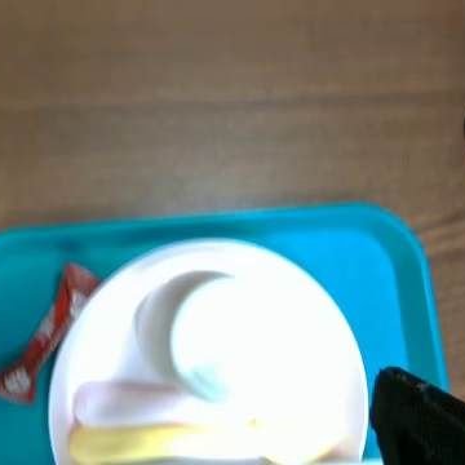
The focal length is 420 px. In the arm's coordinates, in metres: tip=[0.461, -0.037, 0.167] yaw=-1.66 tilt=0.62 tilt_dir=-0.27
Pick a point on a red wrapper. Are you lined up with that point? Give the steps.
Red wrapper: pixel (13, 380)
Going straight down, the gripper lands at: (139, 331)
Gap right in the picture ≈ -0.070 m
Gap up in the picture ≈ -0.028 m
Picture right, in the arm's axes = (cos(yaw), sin(yaw)) = (cos(-1.66), sin(-1.66)) = (-0.089, -0.996)
Picture up, in the arm's axes = (-sin(yaw), cos(yaw)) = (0.996, -0.089)
Move = gap right × picture right + gap up × picture up = -0.070 × (-0.089, -0.996) + (-0.028) × (0.996, -0.089) = (-0.022, 0.072) m
New position = tip + move = (0.461, -0.037) + (-0.022, 0.072) = (0.439, 0.035) m
Distance to move = √((-0.022)² + 0.072²) = 0.075 m
Lined up (within 0.02 m)? 0.075 ≥ 0.02, so no
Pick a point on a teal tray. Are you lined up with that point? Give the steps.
Teal tray: pixel (346, 240)
Going straight down, the gripper lands at: (139, 331)
Gap right in the picture ≈ 0.138 m
Gap up in the picture ≈ 0.059 m
Picture right, in the arm's axes = (cos(yaw), sin(yaw)) = (cos(-1.66), sin(-1.66)) = (-0.089, -0.996)
Picture up, in the arm's axes = (-sin(yaw), cos(yaw)) = (0.996, -0.089)
Move = gap right × picture right + gap up × picture up = 0.138 × (-0.089, -0.996) + 0.059 × (0.996, -0.089) = (0.046, -0.143) m
New position = tip + move = (0.461, -0.037) + (0.046, -0.143) = (0.507, -0.180) m
Distance to move = √(0.046² + (-0.143)²) = 0.150 m
Lined up (within 0.02 m)? 0.150 ≥ 0.02, so no
